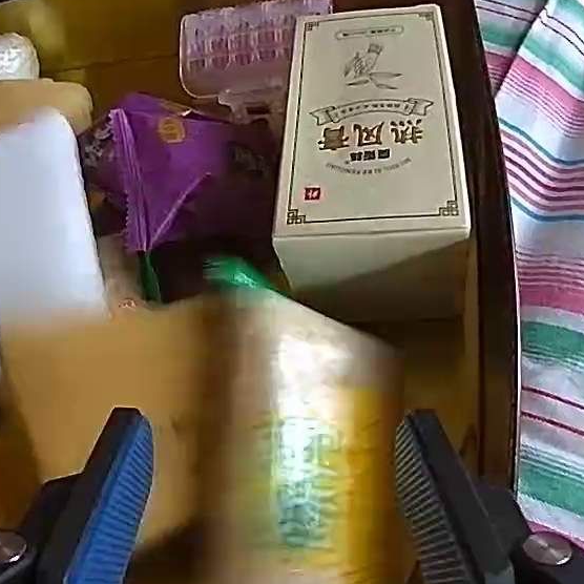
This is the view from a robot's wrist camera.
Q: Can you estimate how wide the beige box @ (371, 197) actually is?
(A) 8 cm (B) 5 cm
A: (B)
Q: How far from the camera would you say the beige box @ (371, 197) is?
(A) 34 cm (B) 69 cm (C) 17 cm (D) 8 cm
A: (C)
